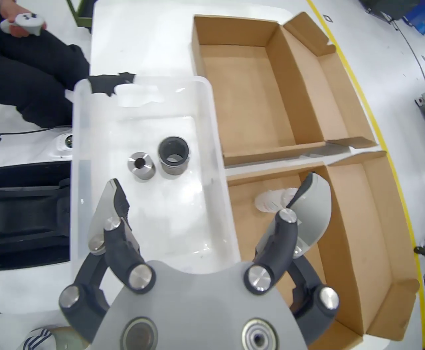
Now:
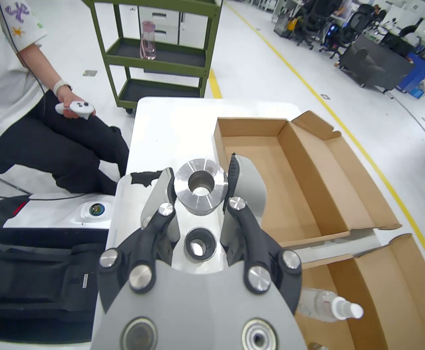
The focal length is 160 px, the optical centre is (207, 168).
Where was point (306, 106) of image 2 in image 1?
hidden
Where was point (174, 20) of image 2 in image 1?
out of view
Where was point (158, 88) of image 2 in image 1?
out of view
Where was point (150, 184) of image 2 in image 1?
[114, 92]
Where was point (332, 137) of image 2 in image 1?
[326, 52]
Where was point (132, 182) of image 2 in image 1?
[93, 91]
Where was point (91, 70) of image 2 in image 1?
out of view
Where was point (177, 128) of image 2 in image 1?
[145, 35]
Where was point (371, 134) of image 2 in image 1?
[368, 67]
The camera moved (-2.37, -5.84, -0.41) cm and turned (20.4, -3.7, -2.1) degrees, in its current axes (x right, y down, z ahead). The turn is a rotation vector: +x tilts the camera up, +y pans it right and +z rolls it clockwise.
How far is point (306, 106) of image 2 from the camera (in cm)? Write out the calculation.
In image 1: hidden, so can't triangulate
Estimated depth: about 173.1 cm
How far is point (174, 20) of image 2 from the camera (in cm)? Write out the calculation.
In image 1: out of view, so can't triangulate
Estimated depth: about 138.7 cm
